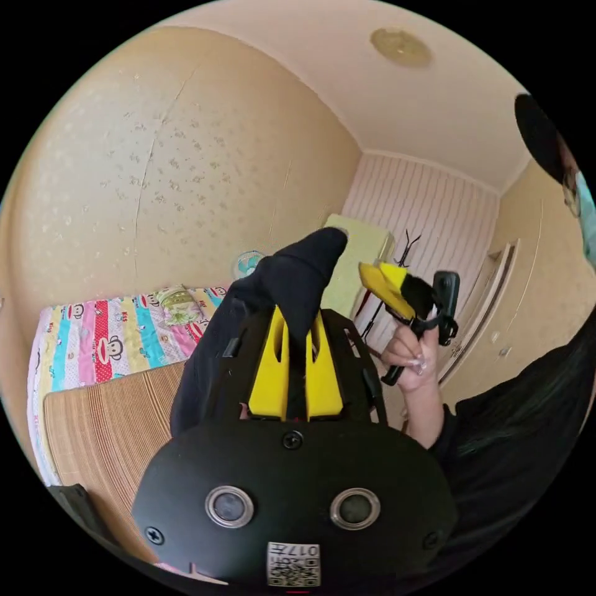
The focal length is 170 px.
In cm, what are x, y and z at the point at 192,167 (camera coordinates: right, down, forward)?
(-88.2, -110.1, 97.9)

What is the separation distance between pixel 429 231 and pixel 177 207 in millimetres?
2807

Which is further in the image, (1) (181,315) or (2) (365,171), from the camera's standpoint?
(2) (365,171)

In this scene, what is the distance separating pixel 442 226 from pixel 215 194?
2655 millimetres

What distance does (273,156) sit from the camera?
4.529 ft

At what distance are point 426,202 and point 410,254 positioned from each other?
0.805 metres

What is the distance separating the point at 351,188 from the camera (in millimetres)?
2322

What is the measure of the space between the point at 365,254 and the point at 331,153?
147.5cm

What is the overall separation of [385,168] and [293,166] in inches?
57.85

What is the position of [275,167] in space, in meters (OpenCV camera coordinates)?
(-0.275, -1.422, 1.471)

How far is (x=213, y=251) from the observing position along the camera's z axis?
1502 mm

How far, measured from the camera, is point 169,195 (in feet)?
3.181

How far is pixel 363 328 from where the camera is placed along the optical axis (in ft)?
8.328

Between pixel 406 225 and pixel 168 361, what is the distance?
2.858 meters

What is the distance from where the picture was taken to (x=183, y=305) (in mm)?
1173

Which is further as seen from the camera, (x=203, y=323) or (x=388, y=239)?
(x=388, y=239)

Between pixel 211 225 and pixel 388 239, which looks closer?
pixel 211 225

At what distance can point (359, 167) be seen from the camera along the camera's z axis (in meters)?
2.163

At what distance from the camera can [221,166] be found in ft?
3.735

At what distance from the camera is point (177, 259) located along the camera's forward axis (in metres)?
1.274

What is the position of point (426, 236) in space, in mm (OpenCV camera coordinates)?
(1660, -893, 1859)
